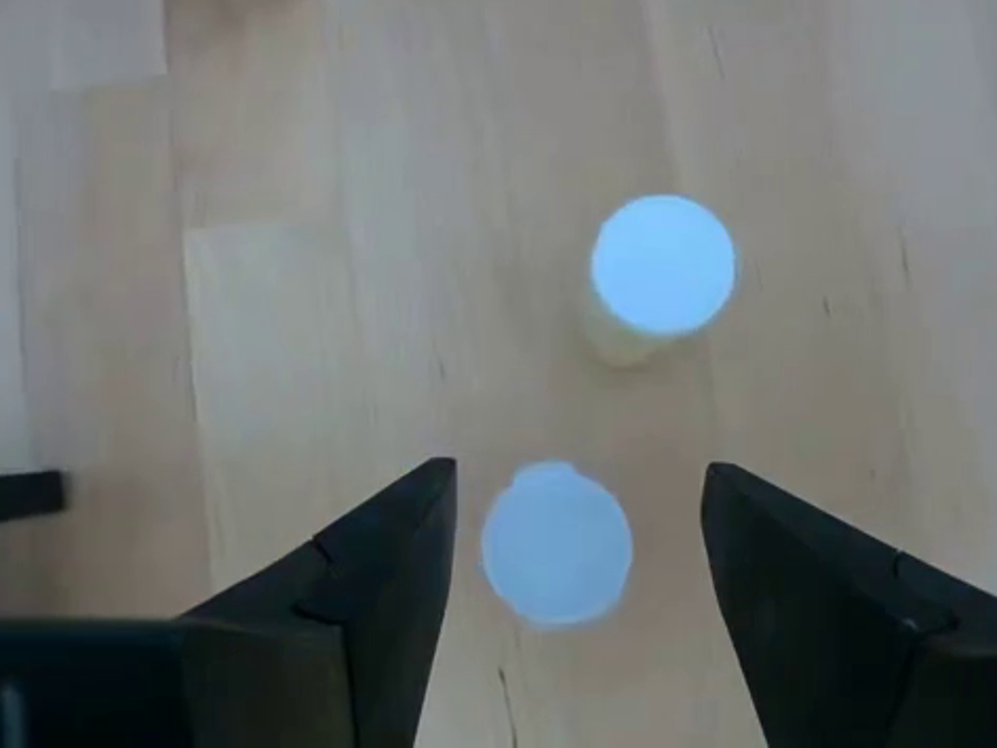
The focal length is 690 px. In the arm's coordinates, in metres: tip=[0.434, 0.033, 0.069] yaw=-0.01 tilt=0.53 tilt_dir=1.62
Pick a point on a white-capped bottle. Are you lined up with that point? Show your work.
White-capped bottle: pixel (557, 542)
Spot straight below the gripper: (581, 494)
Error right in the picture ≈ -0.004 m
Error up in the picture ≈ -0.008 m
Picture right, in the arm's axes = (cos(yaw), sin(yaw)) = (cos(-0.01), sin(-0.01)) = (1.000, -0.010)
Picture up, in the arm's axes = (-sin(yaw), cos(yaw)) = (0.010, 1.000)
Move = error right × picture right + error up × picture up = -0.004 × (1.000, -0.010) + (-0.008) × (0.010, 1.000) = (-0.004, -0.008) m
Target = tip + move = (0.434, 0.033) + (-0.004, -0.008) = (0.430, 0.025) m
Length of the move = √((-0.004)² + (-0.008)²) = 0.009 m
Lined up (within 0.02 m)? 0.009 < 0.02, so yes
